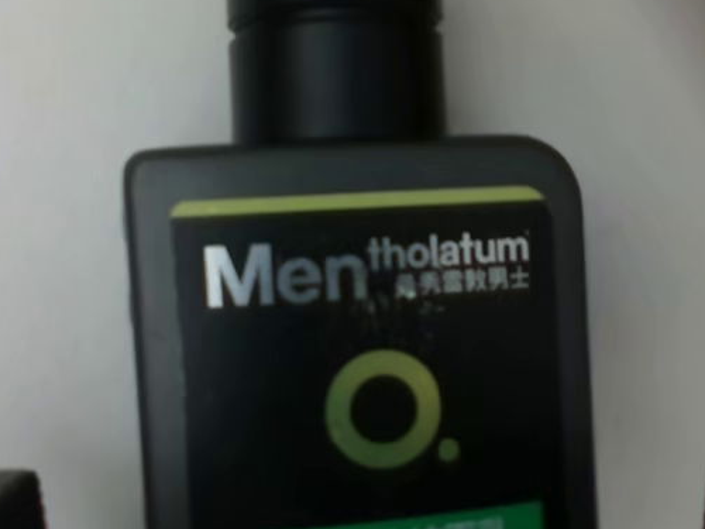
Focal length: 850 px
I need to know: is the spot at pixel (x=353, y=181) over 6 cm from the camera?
yes
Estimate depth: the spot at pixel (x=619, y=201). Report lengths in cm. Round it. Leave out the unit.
15
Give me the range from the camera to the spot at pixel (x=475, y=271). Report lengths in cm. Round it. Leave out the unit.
11
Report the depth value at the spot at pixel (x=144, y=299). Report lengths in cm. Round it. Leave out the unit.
11
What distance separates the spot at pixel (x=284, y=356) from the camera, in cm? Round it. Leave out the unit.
11
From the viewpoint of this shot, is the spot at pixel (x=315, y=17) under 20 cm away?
yes
